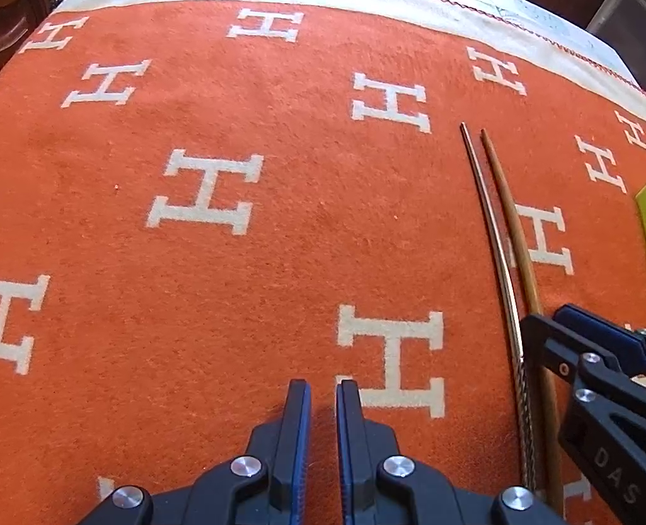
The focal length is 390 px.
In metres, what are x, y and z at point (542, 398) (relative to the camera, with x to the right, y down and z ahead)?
(0.103, 0.062, 0.153)

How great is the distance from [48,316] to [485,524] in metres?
0.17

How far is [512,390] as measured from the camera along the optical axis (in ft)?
0.50

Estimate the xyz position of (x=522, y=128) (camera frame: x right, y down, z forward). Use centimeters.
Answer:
(13.7, -9.4, 23.0)

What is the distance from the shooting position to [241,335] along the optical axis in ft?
0.48

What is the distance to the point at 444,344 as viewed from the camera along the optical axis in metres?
0.16

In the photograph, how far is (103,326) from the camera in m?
0.14

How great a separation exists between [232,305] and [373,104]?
14.1cm

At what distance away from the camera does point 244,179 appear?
0.581 ft

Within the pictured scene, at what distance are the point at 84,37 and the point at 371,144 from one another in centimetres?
23.2

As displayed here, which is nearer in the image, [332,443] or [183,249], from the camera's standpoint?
[332,443]

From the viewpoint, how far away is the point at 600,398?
9.0 centimetres

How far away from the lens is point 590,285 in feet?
0.61

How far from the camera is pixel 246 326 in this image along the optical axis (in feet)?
0.49

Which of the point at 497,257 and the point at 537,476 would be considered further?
the point at 497,257

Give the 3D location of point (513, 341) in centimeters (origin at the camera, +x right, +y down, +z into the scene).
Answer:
(8.8, 3.6, 16.1)

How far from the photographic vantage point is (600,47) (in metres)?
0.37

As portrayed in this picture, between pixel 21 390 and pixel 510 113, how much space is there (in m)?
0.32

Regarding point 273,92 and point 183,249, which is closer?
point 183,249

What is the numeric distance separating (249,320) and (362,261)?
0.06m

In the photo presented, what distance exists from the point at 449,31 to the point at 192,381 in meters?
0.32
